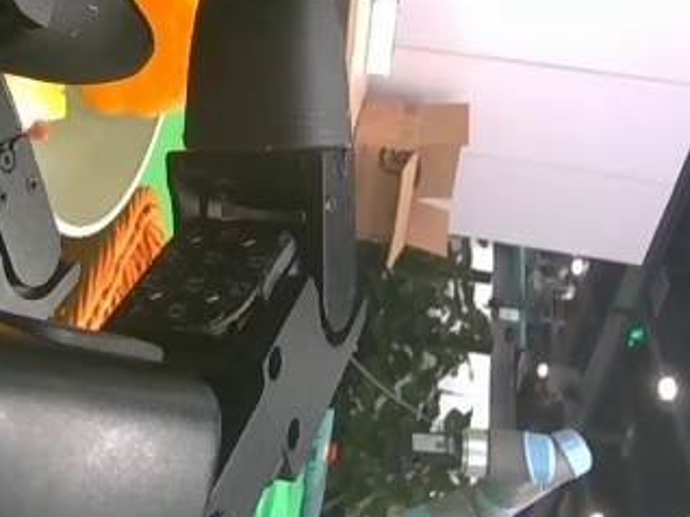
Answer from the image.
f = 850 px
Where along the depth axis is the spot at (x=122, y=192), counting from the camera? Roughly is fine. Around 1ft.
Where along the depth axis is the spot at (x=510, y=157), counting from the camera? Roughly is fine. Around 9ft.
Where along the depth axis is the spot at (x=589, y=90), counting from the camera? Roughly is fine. Around 8ft.
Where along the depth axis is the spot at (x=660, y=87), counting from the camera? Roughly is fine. Around 8ft.
